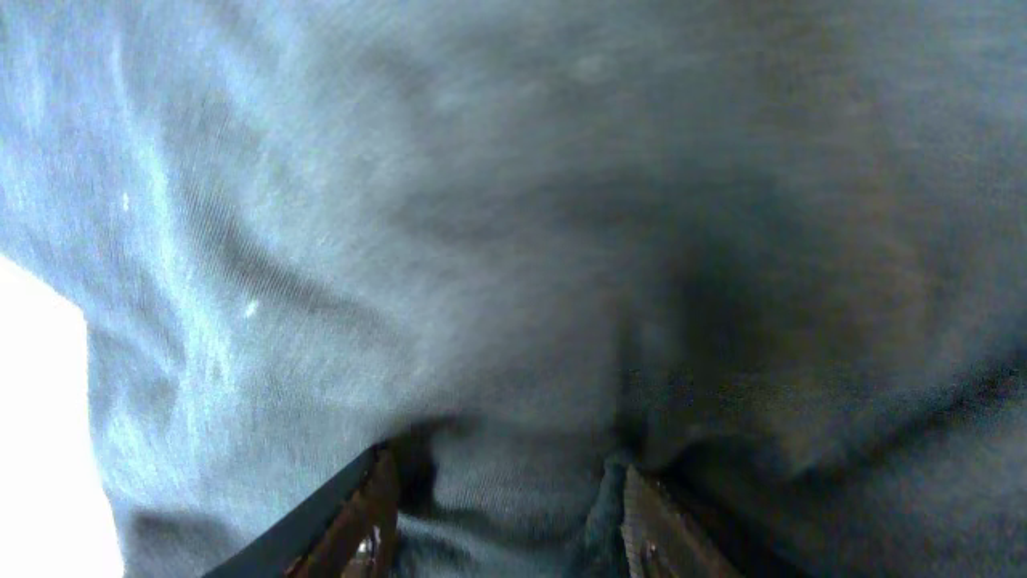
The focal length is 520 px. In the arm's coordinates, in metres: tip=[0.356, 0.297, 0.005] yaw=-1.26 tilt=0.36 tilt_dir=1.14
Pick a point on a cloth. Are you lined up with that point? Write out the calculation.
Cloth: pixel (548, 235)
Going straight down, the gripper lands at: (507, 477)
Gap right in the picture ≈ 0.007 m
Gap up in the picture ≈ 0.045 m
Picture right, in the arm's axes = (cos(yaw), sin(yaw)) = (cos(-1.26), sin(-1.26)) = (0.306, -0.952)
Picture up, in the arm's axes = (-sin(yaw), cos(yaw)) = (0.952, 0.306)
Move = gap right × picture right + gap up × picture up = 0.007 × (0.306, -0.952) + 0.045 × (0.952, 0.306) = (0.045, 0.007) m
Goal = tip + move = (0.356, 0.297) + (0.045, 0.007) = (0.401, 0.304) m
Distance to move = √(0.045² + 0.007²) = 0.046 m
Lined up (within 0.02 m)? 0.046 ≥ 0.02, so no
